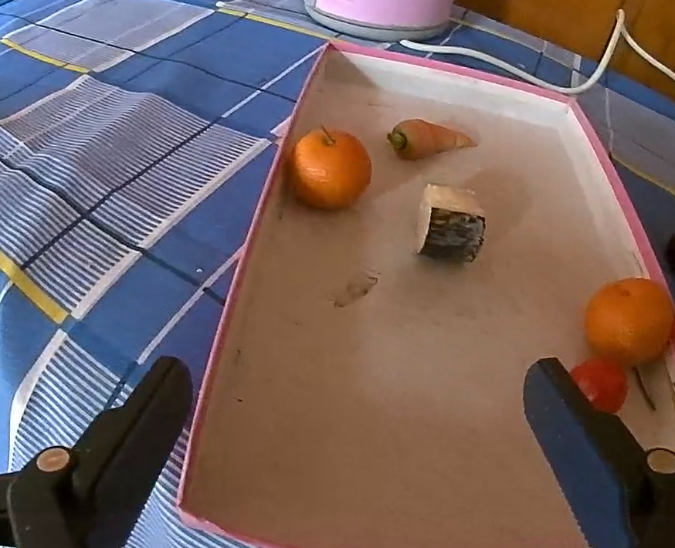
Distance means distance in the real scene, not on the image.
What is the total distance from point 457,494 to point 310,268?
110 millimetres

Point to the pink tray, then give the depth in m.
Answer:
(566, 219), 0.247 m

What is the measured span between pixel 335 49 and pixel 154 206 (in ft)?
0.551

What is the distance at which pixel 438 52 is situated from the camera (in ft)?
1.214

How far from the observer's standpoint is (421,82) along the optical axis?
1.004 ft

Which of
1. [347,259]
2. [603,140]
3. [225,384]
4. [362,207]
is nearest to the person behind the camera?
[225,384]

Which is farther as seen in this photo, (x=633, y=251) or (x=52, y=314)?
(x=633, y=251)

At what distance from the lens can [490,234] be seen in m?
0.232

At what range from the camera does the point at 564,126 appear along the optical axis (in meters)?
0.297

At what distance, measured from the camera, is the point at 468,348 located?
187 millimetres

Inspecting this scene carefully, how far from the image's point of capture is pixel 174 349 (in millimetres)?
169

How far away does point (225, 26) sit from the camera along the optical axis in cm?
36.8

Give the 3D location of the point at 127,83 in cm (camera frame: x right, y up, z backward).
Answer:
(-15.0, 13.1, -29.2)

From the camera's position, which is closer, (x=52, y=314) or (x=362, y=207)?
(x=52, y=314)

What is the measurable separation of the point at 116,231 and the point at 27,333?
0.064 meters

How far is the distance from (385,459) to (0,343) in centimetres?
16.2

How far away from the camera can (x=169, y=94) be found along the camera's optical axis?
0.288 m

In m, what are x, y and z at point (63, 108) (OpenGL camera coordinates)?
(-0.186, 0.106, -0.266)
